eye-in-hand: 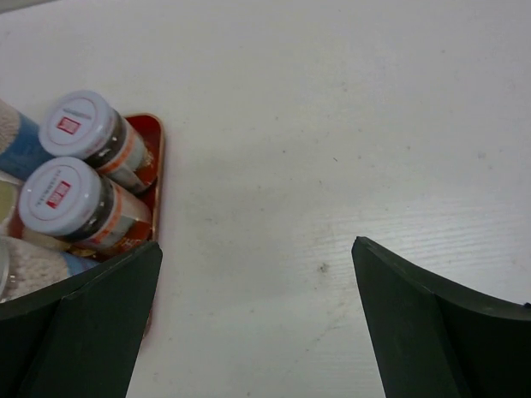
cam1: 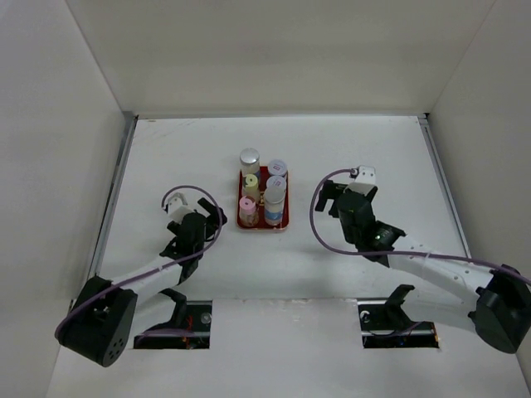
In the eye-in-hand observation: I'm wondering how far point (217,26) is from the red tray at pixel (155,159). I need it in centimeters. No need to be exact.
19
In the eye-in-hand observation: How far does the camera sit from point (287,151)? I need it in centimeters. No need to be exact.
34
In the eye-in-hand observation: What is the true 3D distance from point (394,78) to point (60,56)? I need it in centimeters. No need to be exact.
43
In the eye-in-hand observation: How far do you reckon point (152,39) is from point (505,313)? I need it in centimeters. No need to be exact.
47
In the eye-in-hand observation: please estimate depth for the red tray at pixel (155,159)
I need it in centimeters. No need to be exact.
34
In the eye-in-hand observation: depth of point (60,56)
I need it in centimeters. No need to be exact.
45
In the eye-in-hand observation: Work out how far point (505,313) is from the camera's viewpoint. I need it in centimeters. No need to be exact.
6
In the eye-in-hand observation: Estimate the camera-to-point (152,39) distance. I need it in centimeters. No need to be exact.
43
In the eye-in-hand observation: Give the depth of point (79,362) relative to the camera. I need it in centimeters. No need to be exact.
9
